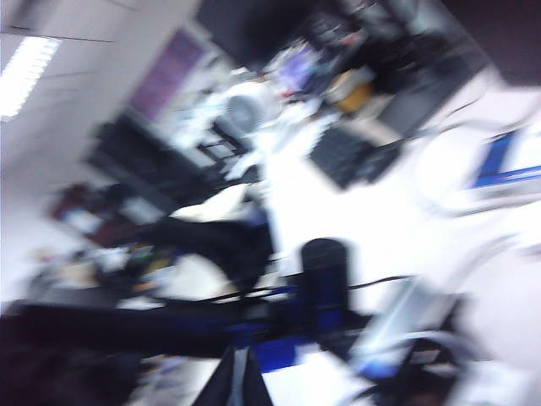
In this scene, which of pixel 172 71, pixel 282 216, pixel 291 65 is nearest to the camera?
pixel 282 216

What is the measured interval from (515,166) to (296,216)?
0.628 meters

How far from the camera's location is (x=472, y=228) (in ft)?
1.721

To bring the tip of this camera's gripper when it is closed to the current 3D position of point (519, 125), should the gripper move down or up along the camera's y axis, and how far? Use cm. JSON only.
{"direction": "up", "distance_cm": 15.0}

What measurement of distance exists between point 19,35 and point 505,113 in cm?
401.6

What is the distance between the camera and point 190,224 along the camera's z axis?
188.5 cm

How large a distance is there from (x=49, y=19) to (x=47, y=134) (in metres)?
2.235

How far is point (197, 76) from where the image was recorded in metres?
5.575

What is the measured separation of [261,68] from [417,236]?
1.184 metres

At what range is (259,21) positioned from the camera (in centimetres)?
135.6

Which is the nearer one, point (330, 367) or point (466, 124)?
point (330, 367)

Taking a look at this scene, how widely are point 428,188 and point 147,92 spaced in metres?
5.589

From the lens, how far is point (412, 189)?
0.697 m

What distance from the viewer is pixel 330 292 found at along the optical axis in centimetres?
37.4

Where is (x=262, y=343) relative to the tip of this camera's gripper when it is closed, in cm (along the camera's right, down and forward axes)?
(-0.4, 10.1, 28.0)

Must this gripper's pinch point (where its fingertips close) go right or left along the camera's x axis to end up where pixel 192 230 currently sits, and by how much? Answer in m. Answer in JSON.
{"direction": "left", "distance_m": 0.399}

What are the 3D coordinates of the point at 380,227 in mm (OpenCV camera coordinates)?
(193, 47, 704)

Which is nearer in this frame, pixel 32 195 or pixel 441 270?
pixel 441 270

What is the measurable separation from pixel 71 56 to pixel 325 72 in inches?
169.98

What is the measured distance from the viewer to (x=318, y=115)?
1478mm

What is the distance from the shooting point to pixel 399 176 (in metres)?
0.760

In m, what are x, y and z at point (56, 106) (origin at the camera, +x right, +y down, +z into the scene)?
(-2.888, -1.246, 5.088)

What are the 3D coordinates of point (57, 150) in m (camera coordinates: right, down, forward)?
(-3.188, -0.752, 5.639)

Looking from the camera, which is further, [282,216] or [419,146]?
[282,216]

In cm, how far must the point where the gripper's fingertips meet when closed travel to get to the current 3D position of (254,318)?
29.9

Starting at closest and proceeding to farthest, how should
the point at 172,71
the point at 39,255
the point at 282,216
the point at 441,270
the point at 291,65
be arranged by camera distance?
the point at 441,270 → the point at 282,216 → the point at 291,65 → the point at 39,255 → the point at 172,71

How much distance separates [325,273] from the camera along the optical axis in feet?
1.224
